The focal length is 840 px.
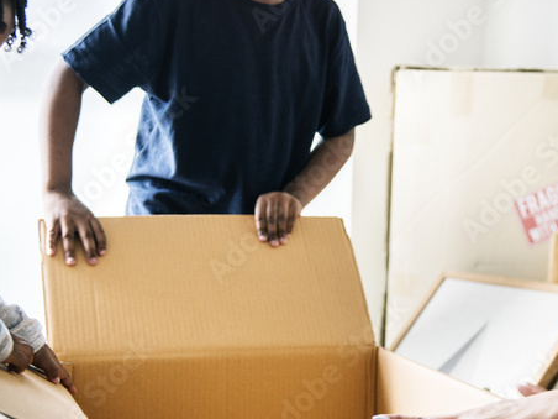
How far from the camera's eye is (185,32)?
49.3 inches

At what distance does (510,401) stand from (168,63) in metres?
0.78

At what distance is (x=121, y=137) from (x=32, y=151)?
7.1 inches

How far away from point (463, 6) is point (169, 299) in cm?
138

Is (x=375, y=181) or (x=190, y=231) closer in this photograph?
(x=190, y=231)

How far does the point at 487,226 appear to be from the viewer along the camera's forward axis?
1766 mm

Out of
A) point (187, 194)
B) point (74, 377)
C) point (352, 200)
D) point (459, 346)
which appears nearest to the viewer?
point (74, 377)

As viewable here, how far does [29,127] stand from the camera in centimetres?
180

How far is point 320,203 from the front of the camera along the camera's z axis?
2070mm

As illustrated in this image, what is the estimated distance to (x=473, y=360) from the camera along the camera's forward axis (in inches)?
63.9

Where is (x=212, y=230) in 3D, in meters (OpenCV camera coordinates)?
(-0.08, 0.03, 1.12)

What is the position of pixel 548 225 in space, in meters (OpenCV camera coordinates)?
(0.56, 0.03, 1.70)

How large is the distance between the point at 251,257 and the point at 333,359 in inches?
6.7

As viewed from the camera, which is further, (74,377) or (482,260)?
(482,260)

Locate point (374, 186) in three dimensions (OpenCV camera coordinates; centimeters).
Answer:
(23, -6, 203)

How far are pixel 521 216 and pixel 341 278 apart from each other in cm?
73

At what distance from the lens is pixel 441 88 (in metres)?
1.79

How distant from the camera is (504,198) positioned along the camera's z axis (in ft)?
5.69

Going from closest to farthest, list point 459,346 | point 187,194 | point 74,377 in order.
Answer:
point 74,377
point 187,194
point 459,346

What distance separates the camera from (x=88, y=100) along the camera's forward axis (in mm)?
1842

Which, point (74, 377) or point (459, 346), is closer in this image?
point (74, 377)

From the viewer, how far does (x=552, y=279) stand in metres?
1.62

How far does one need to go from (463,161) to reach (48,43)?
0.89 metres
